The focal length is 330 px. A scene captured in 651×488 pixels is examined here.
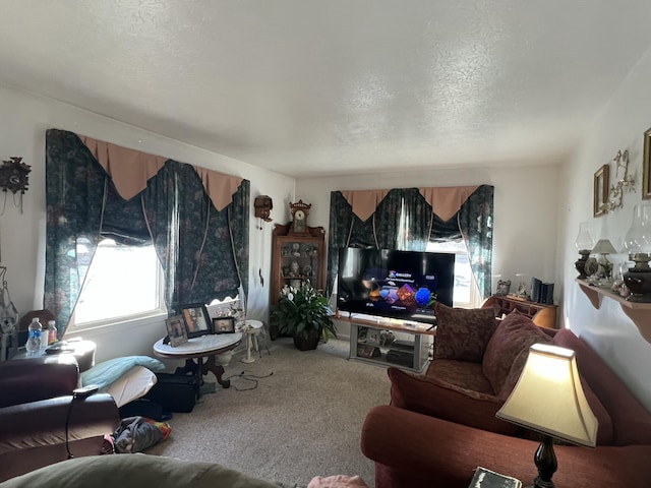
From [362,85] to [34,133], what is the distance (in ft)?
7.59

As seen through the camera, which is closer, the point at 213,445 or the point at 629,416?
the point at 629,416

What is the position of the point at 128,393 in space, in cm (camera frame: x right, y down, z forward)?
(-142, 108, 235)

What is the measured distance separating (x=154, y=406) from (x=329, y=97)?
8.76ft

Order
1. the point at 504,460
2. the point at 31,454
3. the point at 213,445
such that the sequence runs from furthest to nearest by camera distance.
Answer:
the point at 213,445 → the point at 31,454 → the point at 504,460

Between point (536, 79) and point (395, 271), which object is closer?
point (536, 79)

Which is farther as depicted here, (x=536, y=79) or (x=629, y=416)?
(x=536, y=79)

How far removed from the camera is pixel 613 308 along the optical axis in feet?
5.73

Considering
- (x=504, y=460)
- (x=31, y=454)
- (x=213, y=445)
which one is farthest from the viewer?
(x=213, y=445)

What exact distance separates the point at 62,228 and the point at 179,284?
1.12 m

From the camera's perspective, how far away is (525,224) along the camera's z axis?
12.6 feet

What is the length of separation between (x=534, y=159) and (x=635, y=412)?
299 centimetres

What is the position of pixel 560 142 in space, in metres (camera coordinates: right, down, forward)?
(2.13, -0.92, 2.95)

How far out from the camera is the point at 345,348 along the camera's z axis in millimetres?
4441

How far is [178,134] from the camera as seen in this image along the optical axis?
122 inches

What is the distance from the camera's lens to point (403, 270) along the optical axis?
4031 mm

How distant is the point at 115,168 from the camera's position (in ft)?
8.91

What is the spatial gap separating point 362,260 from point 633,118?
2957 mm

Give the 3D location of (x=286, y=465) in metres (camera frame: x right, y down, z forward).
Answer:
(-0.25, 1.43, 2.11)

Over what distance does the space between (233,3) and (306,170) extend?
3212mm

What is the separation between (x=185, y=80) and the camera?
6.48 feet

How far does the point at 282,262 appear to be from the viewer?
4707 millimetres

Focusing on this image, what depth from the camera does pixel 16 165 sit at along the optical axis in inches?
85.7
